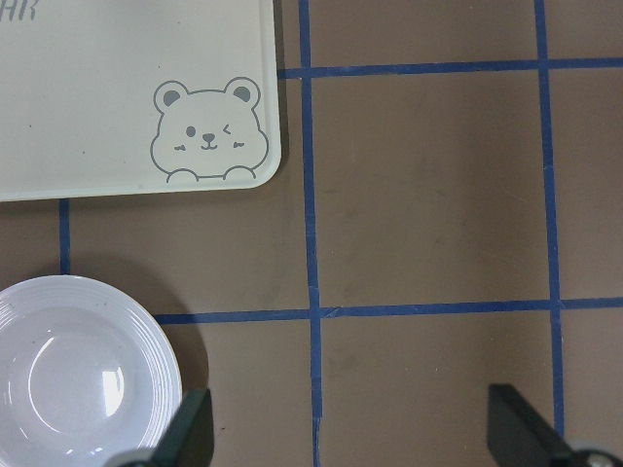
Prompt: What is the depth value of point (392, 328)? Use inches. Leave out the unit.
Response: 18

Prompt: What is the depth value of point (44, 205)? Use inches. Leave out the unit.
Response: 18

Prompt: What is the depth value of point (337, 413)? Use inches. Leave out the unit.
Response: 18

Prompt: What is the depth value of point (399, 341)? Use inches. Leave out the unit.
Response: 18

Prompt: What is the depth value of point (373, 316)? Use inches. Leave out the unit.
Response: 18

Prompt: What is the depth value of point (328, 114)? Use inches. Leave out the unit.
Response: 18

